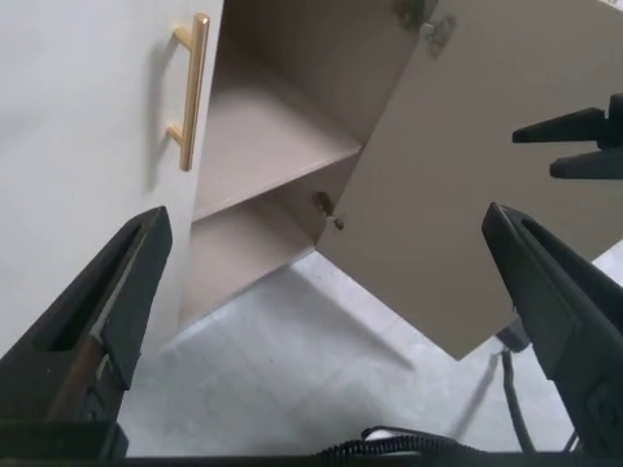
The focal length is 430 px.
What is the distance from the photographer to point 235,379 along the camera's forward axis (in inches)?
33.51

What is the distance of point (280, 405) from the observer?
2.812 feet

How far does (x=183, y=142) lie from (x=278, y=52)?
1.810 ft

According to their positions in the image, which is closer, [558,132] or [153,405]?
[558,132]

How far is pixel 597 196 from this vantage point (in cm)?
56.8

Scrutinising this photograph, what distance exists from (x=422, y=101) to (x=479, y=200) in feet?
0.594

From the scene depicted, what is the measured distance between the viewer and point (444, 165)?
689mm

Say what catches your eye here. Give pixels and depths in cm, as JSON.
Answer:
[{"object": "open door", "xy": [495, 155], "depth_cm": 62.9}]

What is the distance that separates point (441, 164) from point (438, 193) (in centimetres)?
5.5

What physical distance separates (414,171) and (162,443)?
2.143 feet

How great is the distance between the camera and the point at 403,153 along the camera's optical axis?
2.400ft

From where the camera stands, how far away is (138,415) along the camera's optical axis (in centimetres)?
74.5

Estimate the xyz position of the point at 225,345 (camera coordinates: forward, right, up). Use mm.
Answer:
(882, -182, -237)

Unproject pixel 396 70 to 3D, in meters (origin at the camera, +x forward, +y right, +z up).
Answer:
(0.694, 0.139, 0.266)

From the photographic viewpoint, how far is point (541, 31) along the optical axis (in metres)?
0.526

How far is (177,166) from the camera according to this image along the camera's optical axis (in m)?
0.414

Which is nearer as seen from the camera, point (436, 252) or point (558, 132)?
point (558, 132)

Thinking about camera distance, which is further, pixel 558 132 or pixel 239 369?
pixel 239 369
